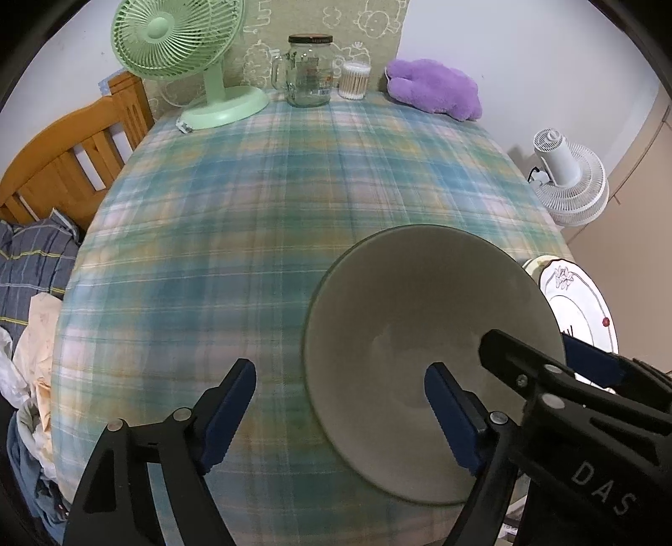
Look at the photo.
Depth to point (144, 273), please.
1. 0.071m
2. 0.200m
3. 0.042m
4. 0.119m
2. 0.200m
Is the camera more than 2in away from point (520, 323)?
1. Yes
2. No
1. Yes
